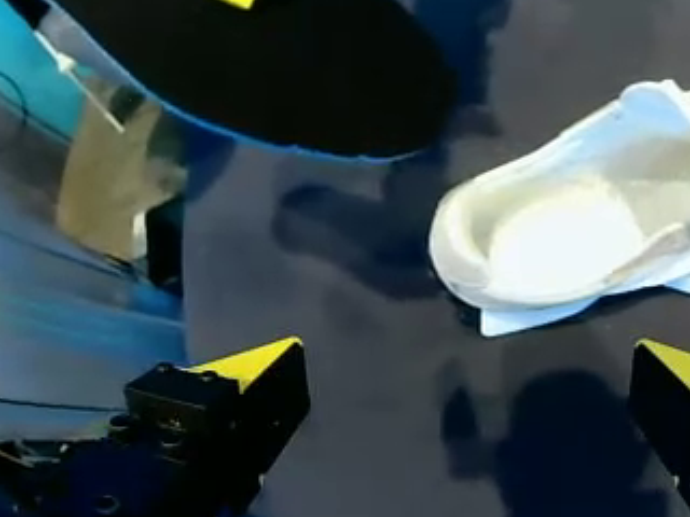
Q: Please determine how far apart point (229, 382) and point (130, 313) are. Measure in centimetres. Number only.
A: 70.1
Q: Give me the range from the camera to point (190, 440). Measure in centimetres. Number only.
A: 7.1
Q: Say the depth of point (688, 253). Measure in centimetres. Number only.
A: 20.5
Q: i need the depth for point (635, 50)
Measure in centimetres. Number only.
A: 29.4
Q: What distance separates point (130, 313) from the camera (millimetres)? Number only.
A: 694
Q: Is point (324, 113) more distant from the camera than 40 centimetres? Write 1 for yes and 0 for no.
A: 0
